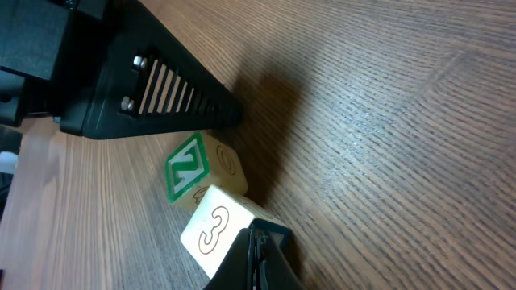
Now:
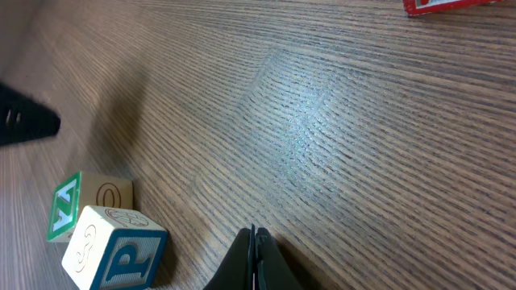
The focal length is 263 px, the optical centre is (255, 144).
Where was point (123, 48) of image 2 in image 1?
[237, 25]
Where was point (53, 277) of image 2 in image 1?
[139, 240]
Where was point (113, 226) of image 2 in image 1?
[251, 213]
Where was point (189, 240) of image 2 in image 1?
[319, 247]
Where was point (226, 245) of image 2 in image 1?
[375, 266]
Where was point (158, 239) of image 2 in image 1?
[281, 236]
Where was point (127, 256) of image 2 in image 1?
hidden
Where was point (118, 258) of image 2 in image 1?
hidden
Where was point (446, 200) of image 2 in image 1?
out of view
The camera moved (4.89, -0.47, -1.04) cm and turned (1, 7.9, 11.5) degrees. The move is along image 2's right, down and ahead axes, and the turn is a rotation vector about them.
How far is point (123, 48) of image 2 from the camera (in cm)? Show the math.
Match in image 1: (237, 25)
Lens distortion: small
Without the rotation = (237, 25) rotated by (-1, -7.9, -11.5) degrees = (177, 37)
Parallax in x = 177 − 123 = 54 px
Pixels from centre = 177 − 255 = -78 px
Depth = (focal length × move right − pixels from centre × move ahead) / parallax = (263 × 4.89 − (-78) × (-1.04)) / 54 = (1286.07 − 81.12) / 54 = 1204.95 / 54 = 22.3 cm
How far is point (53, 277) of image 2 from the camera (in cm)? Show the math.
Match in image 1: (139, 240)
Lens distortion: small
Without the rotation = (139, 240) rotated by (-1, -7.9, -11.5) degrees = (116, 279)
Parallax in x = 116 − 53 = 63 px
Pixels from centre = 116 − 255 = -139 px
Depth = (focal length × move right − pixels from centre × move ahead) / parallax = (263 × 4.89 − (-139) × (-1.04)) / 63 = (1286.07 − 144.56) / 63 = 1141.51 / 63 = 18.1 cm
